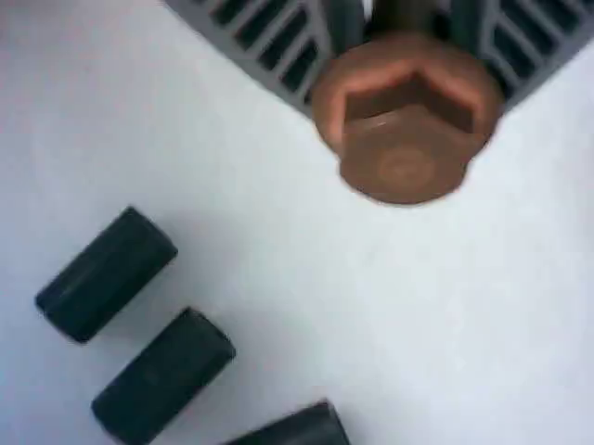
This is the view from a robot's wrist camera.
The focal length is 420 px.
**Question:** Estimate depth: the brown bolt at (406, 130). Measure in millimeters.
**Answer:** Approximately 66 millimetres

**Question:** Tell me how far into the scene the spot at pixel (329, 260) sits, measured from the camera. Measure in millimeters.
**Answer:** Approximately 266 millimetres

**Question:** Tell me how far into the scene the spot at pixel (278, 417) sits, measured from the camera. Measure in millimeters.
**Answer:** Approximately 278 millimetres

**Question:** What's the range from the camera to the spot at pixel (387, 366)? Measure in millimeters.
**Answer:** Approximately 271 millimetres

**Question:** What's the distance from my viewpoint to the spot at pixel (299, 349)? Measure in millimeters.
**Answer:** Approximately 273 millimetres

